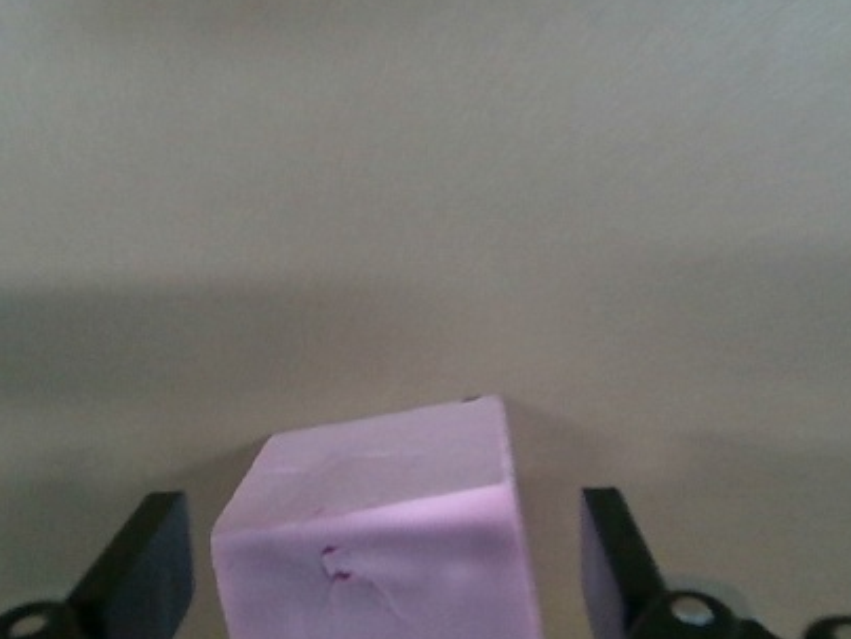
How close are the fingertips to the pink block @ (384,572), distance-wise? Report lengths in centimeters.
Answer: about 1.2 centimeters
